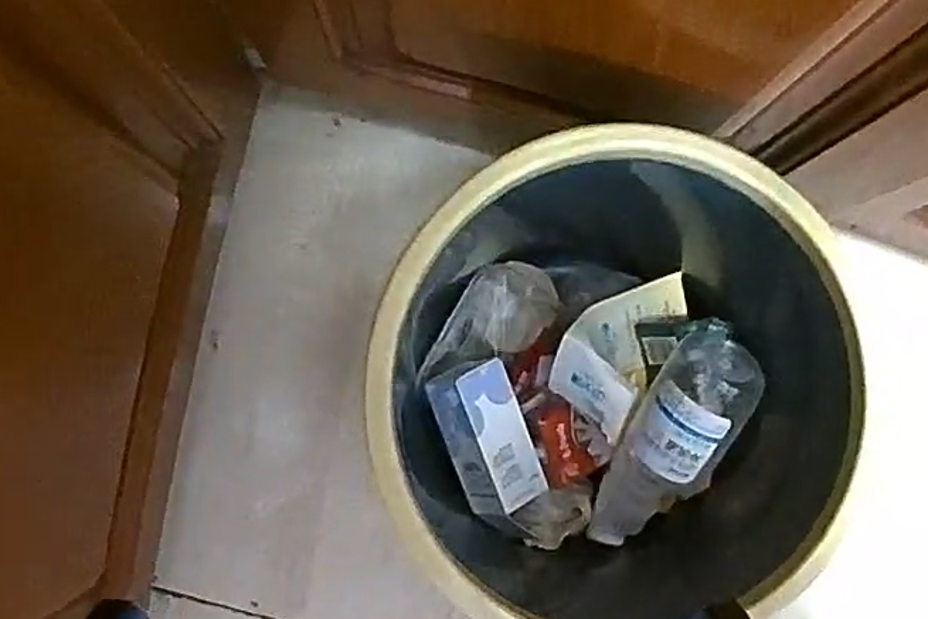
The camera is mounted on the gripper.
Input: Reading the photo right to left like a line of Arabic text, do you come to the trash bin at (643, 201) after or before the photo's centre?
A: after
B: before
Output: B
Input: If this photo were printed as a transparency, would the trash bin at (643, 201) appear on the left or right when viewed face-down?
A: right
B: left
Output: B
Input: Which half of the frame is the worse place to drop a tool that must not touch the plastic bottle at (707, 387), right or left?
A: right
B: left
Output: A
